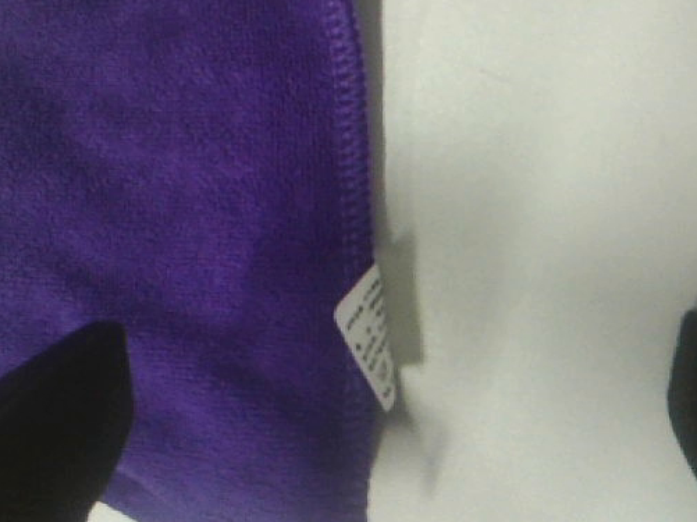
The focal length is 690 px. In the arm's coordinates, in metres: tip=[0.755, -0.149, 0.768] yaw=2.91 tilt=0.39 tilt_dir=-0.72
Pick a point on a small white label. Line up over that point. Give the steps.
Small white label: at (373, 350)
Going straight down, the gripper lands at: (417, 345)
Gap right in the picture ≈ -0.006 m
Gap up in the picture ≈ 0.001 m
Picture right, in the arm's axes = (cos(yaw), sin(yaw)) = (cos(2.91), sin(2.91)) = (-0.973, 0.230)
Picture up, in the arm's axes = (-sin(yaw), cos(yaw)) = (-0.230, -0.973)
Move = gap right * picture right + gap up * picture up = -0.006 * (-0.973, 0.230) + 0.001 * (-0.230, -0.973) = (0.006, -0.002) m
Goal = tip + move = (0.755, -0.149) + (0.006, -0.002) = (0.761, -0.151) m
Distance to move = sqrt(0.006^2 + (-0.002)^2) = 0.006 m
Lined up already (within 0.02 m)? 0.006 < 0.02, so yes
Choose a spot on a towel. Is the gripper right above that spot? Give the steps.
Towel: at (148, 196)
Going straight down, the gripper lands at: (417, 345)
Gap right in the picture ≈ -0.056 m
Gap up in the picture ≈ 0.024 m
Picture right, in the arm's axes = (cos(yaw), sin(yaw)) = (cos(2.91), sin(2.91)) = (-0.973, 0.230)
Picture up, in the arm's axes = (-sin(yaw), cos(yaw)) = (-0.230, -0.973)
Move = gap right * picture right + gap up * picture up = -0.056 * (-0.973, 0.230) + 0.024 * (-0.230, -0.973) = (0.049, -0.036) m
Goal = tip + move = (0.755, -0.149) + (0.049, -0.036) = (0.804, -0.185) m
Distance to move = sqrt(0.049^2 + (-0.036)^2) = 0.061 m
Lined up (within 0.02 m)? 0.061 >= 0.02, so no
